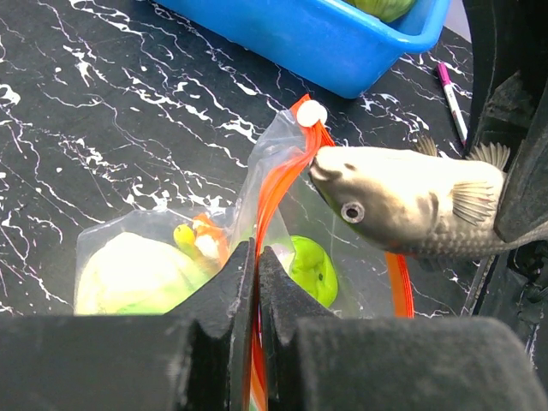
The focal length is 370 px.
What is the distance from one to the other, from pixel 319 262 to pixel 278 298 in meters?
0.174

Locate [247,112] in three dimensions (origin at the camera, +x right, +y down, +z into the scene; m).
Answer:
(-0.031, -0.108, 0.433)

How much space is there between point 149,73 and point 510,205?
387 mm

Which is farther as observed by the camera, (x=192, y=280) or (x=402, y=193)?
(x=192, y=280)

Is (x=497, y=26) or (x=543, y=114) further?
(x=497, y=26)

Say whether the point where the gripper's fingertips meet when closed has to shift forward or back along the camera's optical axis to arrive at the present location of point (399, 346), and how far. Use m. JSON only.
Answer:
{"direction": "back", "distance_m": 0.117}

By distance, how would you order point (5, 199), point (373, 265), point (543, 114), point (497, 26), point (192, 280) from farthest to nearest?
point (373, 265) > point (5, 199) > point (192, 280) > point (497, 26) > point (543, 114)

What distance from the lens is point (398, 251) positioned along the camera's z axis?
174 millimetres

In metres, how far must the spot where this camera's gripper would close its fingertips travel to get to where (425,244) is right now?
0.079

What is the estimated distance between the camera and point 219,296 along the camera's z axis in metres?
0.092

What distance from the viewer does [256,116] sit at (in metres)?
0.433

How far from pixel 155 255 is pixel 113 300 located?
44 mm

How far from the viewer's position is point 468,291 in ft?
1.333

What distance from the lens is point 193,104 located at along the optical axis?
41.8 centimetres

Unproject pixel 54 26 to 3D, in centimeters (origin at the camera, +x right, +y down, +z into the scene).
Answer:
(-25.4, -20.7, 41.6)

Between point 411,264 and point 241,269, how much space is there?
330 millimetres

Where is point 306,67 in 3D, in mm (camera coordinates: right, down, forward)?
(39, -168, 452)

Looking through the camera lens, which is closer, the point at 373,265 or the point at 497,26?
the point at 497,26

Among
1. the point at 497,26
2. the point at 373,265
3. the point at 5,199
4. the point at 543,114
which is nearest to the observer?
the point at 543,114

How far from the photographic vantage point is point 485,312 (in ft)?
1.317

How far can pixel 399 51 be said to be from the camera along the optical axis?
0.385 m

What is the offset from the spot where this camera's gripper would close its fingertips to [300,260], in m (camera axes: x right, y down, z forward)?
(0.025, 0.017, 0.101)

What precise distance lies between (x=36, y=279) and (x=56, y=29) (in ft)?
0.960

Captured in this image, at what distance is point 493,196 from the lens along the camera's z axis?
0.563 ft

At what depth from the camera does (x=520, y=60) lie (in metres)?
0.189

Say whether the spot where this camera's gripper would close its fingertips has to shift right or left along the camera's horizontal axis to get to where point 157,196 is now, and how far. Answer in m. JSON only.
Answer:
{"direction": "left", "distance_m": 0.108}
